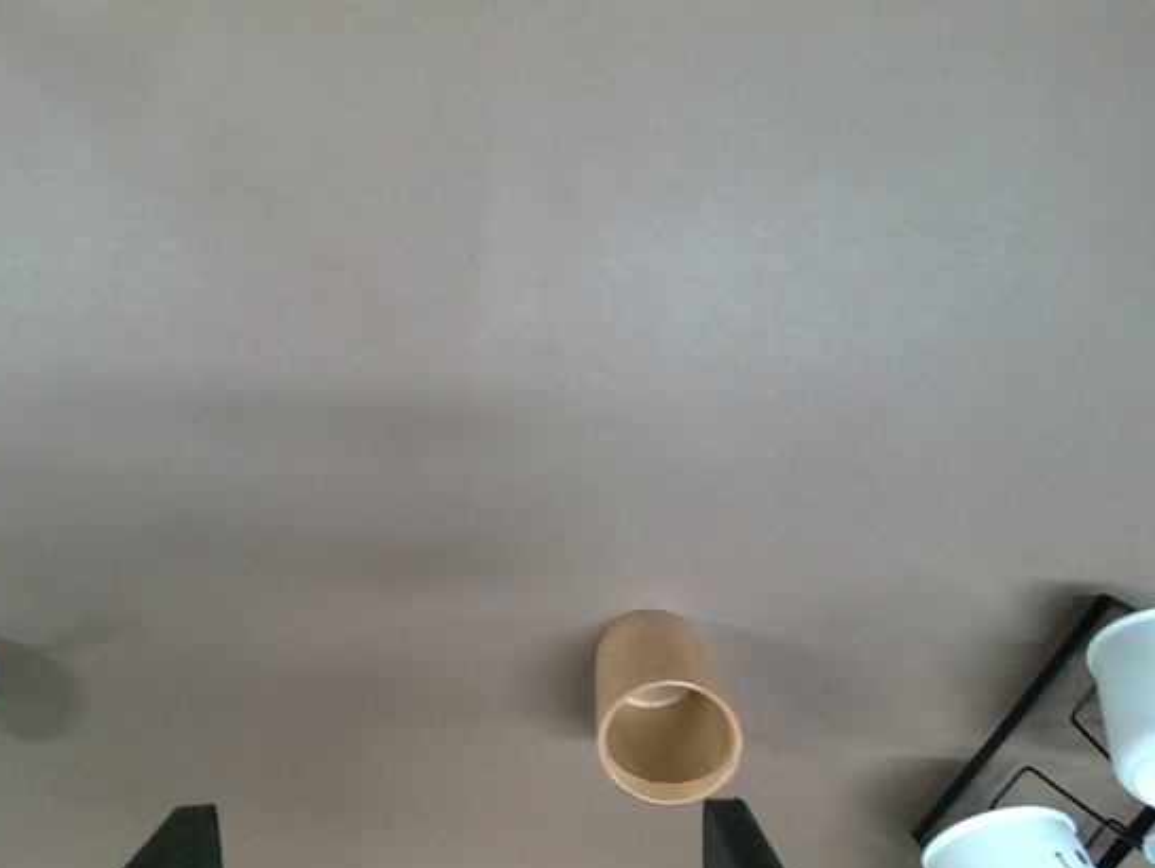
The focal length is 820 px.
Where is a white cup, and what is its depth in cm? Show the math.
Pixel: (1141, 651)
Edges: (1139, 612), (1139, 799)
Span in the image = 799 - 612 = 187 px
Physical span ≈ 10.5 cm
Depth = focal length · physical span / span in the image = 820 · 10.5 / 187 = 46.0 cm
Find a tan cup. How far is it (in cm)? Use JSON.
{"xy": [671, 739], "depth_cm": 53.6}
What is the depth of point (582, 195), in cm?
52.8
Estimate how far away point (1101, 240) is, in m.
0.510
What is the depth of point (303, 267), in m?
0.552
